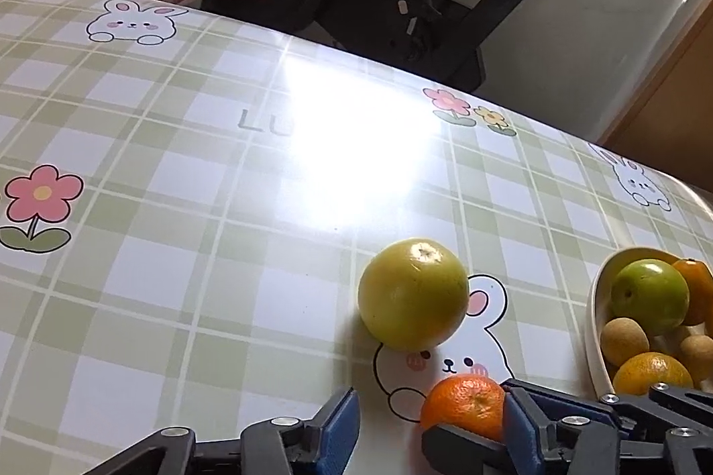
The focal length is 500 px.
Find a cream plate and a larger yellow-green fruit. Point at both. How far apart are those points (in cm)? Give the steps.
Cream plate: pixel (595, 325), depth ≈ 23.6 cm
Larger yellow-green fruit: pixel (414, 294), depth ≈ 18.9 cm
Difference across the image ≈ 8.8 cm
Depth difference = 23.6 - 18.9 = 4.7 cm
Total distance = √(difference across the image² + depth difference²) = √(8.8² + 4.7²) = 10.0 cm
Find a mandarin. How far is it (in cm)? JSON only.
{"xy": [464, 408], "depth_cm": 17.4}
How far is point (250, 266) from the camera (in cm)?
20.7
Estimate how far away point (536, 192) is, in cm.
34.3
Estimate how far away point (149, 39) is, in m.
0.277
